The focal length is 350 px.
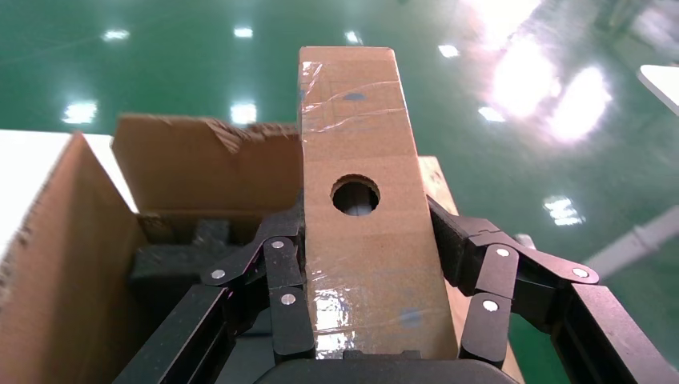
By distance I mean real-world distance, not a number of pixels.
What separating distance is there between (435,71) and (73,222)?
2.452ft

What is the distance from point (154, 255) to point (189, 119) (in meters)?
0.170

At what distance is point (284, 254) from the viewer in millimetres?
109

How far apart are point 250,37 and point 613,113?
35.00 inches

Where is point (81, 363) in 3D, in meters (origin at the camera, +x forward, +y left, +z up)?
(0.312, 0.235, -0.152)

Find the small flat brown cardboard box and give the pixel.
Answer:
(362, 200)

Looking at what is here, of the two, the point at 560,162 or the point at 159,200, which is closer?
the point at 159,200

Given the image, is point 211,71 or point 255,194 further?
point 211,71

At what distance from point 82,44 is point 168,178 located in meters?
0.468

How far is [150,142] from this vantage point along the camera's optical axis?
0.355 metres

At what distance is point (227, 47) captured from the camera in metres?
0.718

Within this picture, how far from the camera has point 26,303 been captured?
246 mm

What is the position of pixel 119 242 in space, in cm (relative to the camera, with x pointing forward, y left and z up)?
(38.3, 24.5, -5.2)

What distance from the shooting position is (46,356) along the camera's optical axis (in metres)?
0.268

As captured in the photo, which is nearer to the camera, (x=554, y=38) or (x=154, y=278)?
(x=154, y=278)

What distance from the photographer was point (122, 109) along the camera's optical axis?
589 mm

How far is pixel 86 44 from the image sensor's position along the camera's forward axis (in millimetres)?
652

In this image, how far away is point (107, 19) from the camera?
698mm
